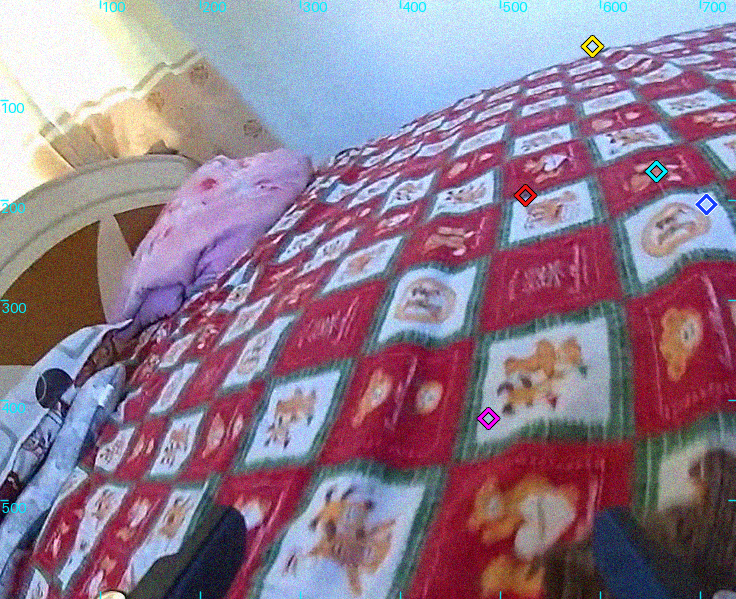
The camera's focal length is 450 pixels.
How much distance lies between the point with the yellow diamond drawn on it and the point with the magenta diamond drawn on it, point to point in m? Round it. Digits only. 1.94
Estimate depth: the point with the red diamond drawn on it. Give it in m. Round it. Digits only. 0.39
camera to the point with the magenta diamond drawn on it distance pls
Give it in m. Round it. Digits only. 0.22
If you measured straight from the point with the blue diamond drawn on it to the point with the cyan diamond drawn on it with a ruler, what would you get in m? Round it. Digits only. 0.08
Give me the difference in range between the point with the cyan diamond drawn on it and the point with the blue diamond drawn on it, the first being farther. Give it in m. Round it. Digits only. 0.07
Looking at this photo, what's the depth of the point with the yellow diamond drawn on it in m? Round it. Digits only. 1.50
